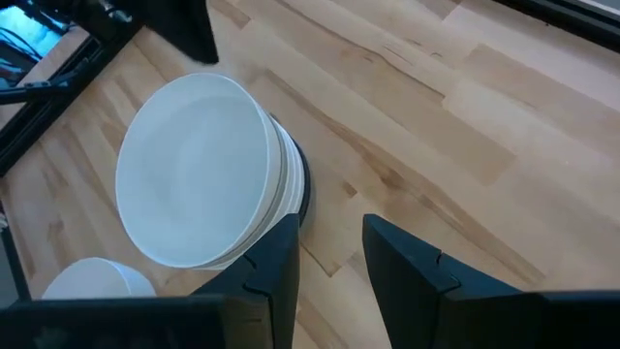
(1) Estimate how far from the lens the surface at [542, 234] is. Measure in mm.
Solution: ~285 mm
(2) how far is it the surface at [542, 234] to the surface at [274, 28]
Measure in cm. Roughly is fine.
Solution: ~43 cm
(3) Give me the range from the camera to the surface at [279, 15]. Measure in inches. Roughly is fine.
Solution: ~19 in
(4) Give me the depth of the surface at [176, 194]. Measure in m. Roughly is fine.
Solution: ~0.29 m
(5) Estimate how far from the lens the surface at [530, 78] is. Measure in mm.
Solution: ~330 mm
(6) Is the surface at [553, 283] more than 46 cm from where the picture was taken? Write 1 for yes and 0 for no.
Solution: 0
